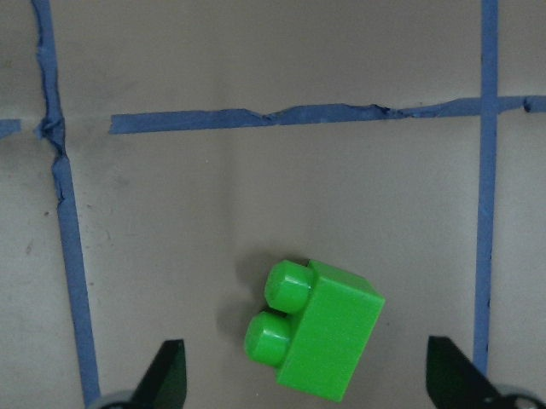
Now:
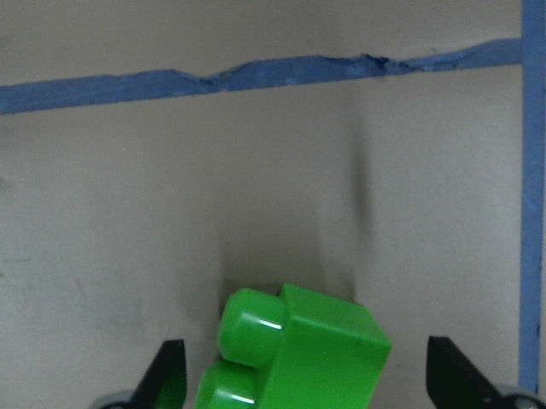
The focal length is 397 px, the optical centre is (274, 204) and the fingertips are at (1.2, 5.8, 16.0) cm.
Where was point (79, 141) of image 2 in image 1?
[177, 154]
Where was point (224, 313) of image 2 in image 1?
[270, 276]
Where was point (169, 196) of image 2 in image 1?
[234, 194]
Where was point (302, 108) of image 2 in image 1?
[329, 138]
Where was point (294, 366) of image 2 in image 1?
[318, 313]
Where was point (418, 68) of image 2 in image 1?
[409, 115]
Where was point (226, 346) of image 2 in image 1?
[272, 298]
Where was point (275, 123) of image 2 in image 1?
[311, 148]
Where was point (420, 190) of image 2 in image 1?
[407, 198]
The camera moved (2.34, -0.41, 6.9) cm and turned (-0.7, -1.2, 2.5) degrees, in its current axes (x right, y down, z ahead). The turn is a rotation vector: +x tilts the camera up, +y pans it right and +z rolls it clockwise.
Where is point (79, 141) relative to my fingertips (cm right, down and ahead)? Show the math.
Same point in image 1: (177, 154)
Lens distortion: small
Corrected for the turn = (177, 154) rotated by (0.7, 1.2, -2.5) degrees = (183, 153)
Parallax in x = 183 - 79 = 104 px
Pixels from centre = 183 - 274 = -91 px
Depth = (focal length × move right - pixels from centre × move ahead) / parallax = (397 × 2.34 - (-91) × 6.9) / 104 = (928.98 - (-627.9)) / 104 = 1556.88 / 104 = 15.0 cm
Right of the camera = (x - centre x) × depth / focal length = (79 - 274) × 15.0 / 397 = -7.4 cm
Down from the camera = (y - centre y) × depth / focal length = (141 - 204) × 15.0 / 397 = -2.4 cm
Offset = (right, down, depth) - fingertips = (-7.4, -2.4, 15.0) - (1.2, 5.8, 16.0) = (-8.6, -8.2, -1.0) cm
Between the fingers? no
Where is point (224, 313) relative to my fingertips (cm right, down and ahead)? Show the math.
Same point in image 1: (270, 276)
Lens distortion: small
Corrected for the turn = (270, 276) rotated by (0.7, 1.2, -2.5) degrees = (281, 271)
Parallax in x = 281 - 224 = 57 px
Pixels from centre = 281 - 274 = 7 px
Depth = (focal length × move right - pixels from centre × move ahead) / parallax = (397 × 2.34 - 7 × 6.9) / 57 = (928.98 - 48.3) / 57 = 880.68 / 57 = 15.5 cm
Right of the camera = (x - centre x) × depth / focal length = (224 - 274) × 15.5 / 397 = -2.0 cm
Down from the camera = (y - centre y) × depth / focal length = (313 - 204) × 15.5 / 397 = 4.3 cm
Offset = (right, down, depth) - fingertips = (-2.0, 4.3, 15.5) - (1.2, 5.8, 16.0) = (-3.2, -1.5, -0.5) cm
Between the fingers? maybe
